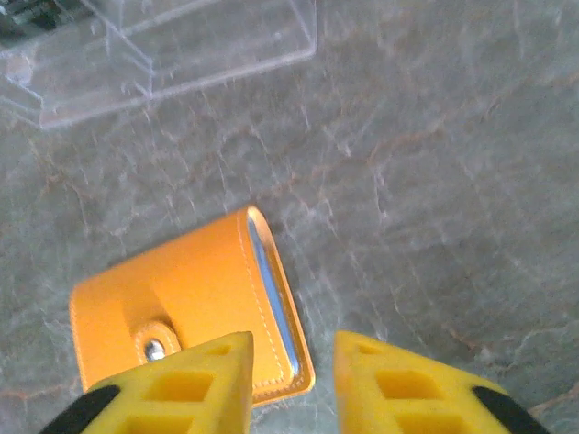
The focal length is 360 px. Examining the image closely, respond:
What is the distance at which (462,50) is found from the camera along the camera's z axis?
13.7cm

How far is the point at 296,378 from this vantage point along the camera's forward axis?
135mm

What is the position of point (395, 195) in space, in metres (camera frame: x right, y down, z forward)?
(0.042, -0.008, 0.141)

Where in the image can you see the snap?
(154, 348)

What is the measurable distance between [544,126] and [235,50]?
14.1 centimetres

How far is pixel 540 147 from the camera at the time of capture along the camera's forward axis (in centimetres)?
12.2

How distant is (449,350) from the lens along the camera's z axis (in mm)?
126

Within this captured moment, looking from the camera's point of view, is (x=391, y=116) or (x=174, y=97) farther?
(x=174, y=97)

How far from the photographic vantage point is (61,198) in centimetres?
22.4

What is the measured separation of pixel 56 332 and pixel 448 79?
243 millimetres

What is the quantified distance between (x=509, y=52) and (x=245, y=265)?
12.8 centimetres

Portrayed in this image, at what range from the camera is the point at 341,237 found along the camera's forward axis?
14.8cm

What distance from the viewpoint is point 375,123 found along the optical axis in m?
0.148

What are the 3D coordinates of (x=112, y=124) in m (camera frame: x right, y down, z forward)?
(-0.106, -0.056, 0.214)

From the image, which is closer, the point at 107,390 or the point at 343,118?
the point at 107,390

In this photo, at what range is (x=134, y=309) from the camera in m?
0.157

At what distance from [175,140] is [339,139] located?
9.1 cm

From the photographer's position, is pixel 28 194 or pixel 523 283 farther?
pixel 28 194
